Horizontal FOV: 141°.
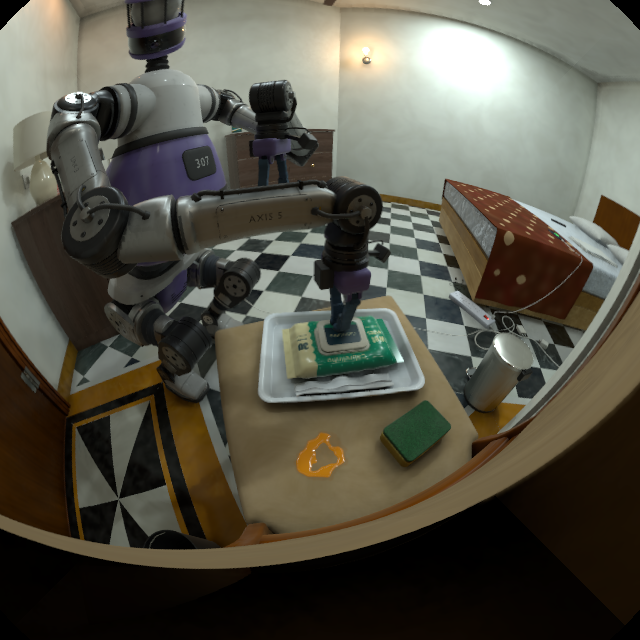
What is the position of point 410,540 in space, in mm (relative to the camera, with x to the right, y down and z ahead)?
(72, 177, 147)

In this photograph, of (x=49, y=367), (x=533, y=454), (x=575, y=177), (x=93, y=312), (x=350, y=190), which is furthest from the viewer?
(x=575, y=177)

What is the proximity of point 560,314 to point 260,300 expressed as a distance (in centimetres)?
182.9

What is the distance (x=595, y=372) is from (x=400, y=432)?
293 millimetres

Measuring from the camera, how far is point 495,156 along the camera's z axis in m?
2.155

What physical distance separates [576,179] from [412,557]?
4191 mm

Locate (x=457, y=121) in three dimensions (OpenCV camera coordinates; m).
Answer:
(1.562, -2.255, 2.055)

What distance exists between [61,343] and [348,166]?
324.6cm

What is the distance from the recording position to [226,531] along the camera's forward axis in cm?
53.6

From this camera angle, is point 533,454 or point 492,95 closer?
point 533,454

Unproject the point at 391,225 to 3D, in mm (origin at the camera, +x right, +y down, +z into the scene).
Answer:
(670, -886, 2269)

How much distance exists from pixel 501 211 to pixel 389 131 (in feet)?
5.988

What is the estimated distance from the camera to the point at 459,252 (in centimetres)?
165.6

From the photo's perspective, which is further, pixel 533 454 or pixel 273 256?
pixel 273 256

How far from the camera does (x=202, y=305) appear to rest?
4.308 ft

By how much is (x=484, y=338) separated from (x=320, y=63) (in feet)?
10.199

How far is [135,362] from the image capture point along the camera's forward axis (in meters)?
0.990

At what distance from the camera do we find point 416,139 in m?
2.356

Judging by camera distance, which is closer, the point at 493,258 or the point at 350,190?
the point at 350,190

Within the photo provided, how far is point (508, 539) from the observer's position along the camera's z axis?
0.058 meters

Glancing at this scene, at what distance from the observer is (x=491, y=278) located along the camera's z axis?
3.858 feet

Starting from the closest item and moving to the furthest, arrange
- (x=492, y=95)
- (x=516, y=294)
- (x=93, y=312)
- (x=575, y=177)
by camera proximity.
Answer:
(x=93, y=312), (x=516, y=294), (x=492, y=95), (x=575, y=177)

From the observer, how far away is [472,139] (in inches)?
83.93
